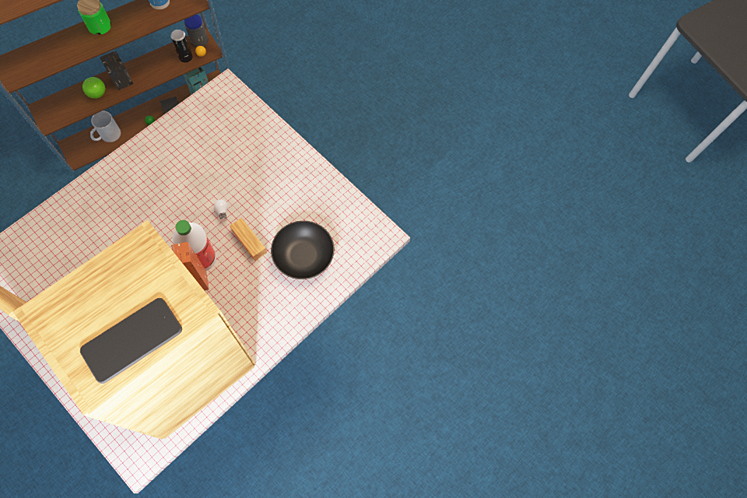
- the spot at pixel (x=177, y=69) distance from lens: 2.42 m
- nearer item, the spot at pixel (x=55, y=360) vs the bottle at (x=195, y=242): the spot at pixel (x=55, y=360)
- line length the bowl at (x=302, y=250) to the bottle at (x=195, y=242): 0.26 m
- the bowl at (x=302, y=250) camera distance: 1.49 m
- depth to the block at (x=248, y=239): 1.46 m
- the spot at pixel (x=499, y=26) depth (from camera): 2.91 m
- distance from the block at (x=248, y=239) to the spot at pixel (x=124, y=307): 0.50 m
- the spot at pixel (x=317, y=116) depth: 2.68 m
